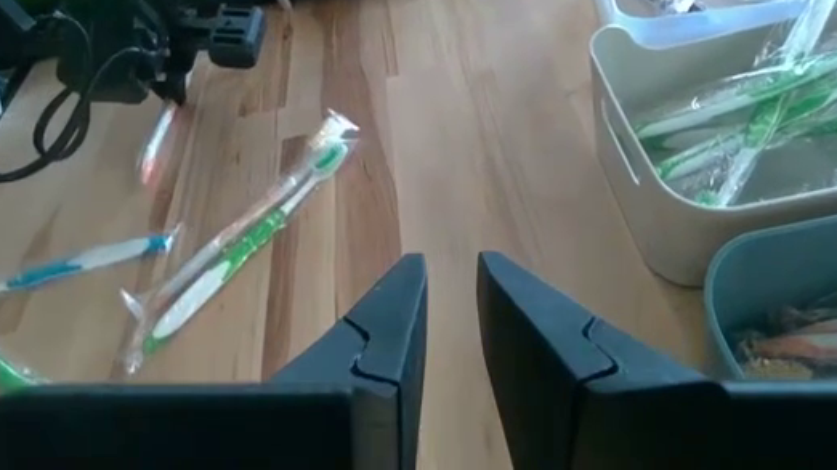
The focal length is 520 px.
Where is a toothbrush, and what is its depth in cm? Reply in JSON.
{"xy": [209, 284], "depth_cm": 34.0}
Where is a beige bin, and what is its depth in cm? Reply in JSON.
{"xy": [682, 230], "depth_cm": 23.2}
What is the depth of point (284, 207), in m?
0.367
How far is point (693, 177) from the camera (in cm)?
28.5
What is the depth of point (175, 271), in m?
0.352
